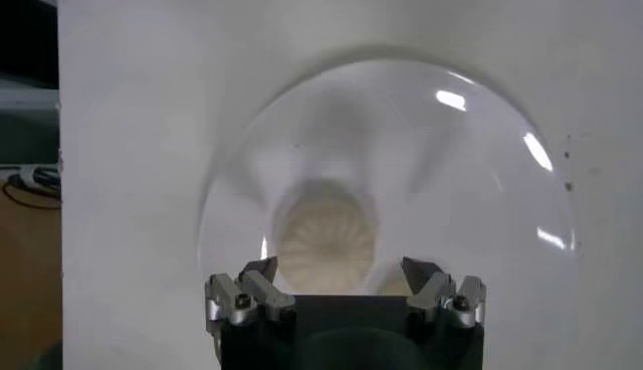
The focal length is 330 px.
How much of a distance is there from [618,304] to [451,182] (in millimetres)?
210

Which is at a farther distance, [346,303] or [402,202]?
[402,202]

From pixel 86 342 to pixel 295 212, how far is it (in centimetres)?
20.6

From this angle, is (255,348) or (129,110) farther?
(129,110)

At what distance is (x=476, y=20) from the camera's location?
29.7 cm

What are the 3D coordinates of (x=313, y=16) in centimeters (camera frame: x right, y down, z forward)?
(-1.0, -14.7, 28.5)

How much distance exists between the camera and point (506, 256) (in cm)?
30.0

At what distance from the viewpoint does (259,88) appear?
0.282 metres

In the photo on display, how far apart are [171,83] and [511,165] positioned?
11.97 inches

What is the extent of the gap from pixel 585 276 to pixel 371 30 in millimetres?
308

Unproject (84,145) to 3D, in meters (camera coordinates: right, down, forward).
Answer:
(-0.200, -0.034, 0.272)

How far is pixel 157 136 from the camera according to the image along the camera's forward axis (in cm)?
27.6

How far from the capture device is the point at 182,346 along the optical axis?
0.917 ft

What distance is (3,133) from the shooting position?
0.745 m

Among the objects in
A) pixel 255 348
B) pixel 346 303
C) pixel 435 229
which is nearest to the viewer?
pixel 255 348

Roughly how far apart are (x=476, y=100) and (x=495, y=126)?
2.9cm

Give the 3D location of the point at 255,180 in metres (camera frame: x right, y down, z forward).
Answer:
(-0.057, -0.005, 0.269)

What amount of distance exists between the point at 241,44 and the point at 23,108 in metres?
0.777

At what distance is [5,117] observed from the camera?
2.441 ft

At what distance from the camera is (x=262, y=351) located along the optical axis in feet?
0.415

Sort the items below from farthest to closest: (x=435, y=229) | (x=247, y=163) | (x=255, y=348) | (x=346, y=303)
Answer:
1. (x=435, y=229)
2. (x=247, y=163)
3. (x=346, y=303)
4. (x=255, y=348)

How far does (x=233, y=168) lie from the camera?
0.859 ft

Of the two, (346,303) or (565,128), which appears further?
(565,128)
